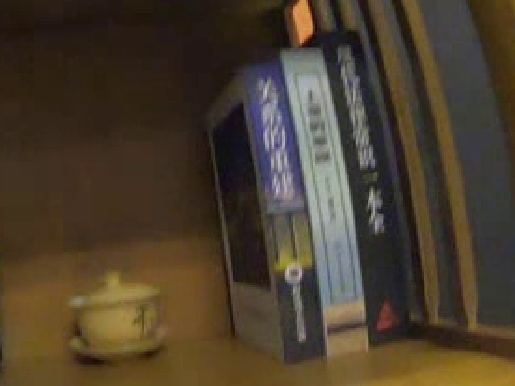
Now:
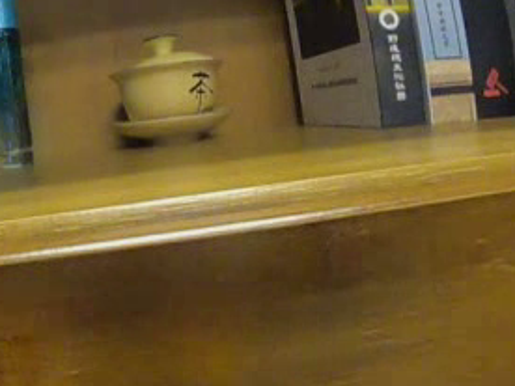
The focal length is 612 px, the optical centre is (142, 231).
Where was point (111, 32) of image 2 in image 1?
[70, 254]
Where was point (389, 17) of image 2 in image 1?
[294, 272]
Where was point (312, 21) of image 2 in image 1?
[241, 252]
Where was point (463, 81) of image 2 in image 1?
[357, 319]
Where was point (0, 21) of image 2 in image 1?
out of view
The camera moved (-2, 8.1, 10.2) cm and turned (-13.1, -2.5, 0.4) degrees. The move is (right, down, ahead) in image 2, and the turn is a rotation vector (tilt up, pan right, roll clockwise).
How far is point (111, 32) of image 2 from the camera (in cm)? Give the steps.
Same point in image 1: (70, 254)
Lens distortion: too large to triangulate
Depth by eye ≈ 51.9 cm
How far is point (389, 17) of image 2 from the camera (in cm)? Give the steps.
Same point in image 1: (294, 272)
Lens distortion: too large to triangulate
Depth by eye ≈ 33.7 cm
